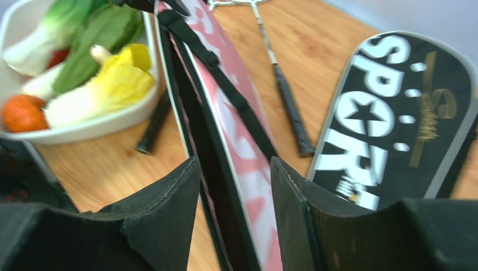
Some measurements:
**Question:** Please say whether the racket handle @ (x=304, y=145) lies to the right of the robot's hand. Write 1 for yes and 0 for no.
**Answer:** 1

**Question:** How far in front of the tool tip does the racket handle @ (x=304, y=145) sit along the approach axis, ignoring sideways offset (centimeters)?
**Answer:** Approx. 16.9 centimeters.

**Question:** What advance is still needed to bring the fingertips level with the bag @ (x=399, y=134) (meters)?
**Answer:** Approx. 0.197 meters.

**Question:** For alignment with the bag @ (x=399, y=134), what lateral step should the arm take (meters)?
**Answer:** Right 0.300 meters.

